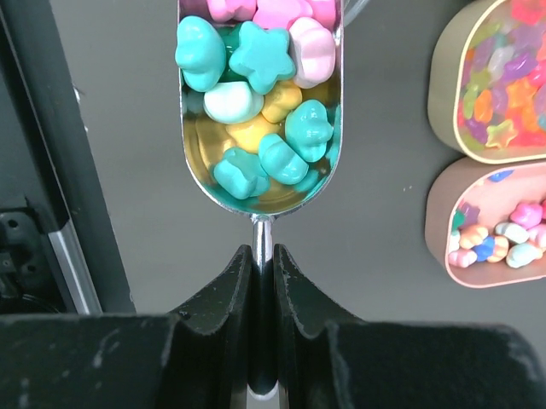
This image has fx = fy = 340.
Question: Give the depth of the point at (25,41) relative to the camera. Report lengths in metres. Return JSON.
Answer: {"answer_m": 0.212}

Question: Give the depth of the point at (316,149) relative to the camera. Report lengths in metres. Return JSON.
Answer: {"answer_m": 0.120}

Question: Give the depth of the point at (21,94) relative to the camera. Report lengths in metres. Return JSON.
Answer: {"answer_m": 0.222}

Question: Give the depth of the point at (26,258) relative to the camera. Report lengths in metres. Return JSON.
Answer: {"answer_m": 0.263}

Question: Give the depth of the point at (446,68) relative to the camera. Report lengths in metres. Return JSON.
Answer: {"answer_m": 0.209}

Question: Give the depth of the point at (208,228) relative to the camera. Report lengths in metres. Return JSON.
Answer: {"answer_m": 0.272}

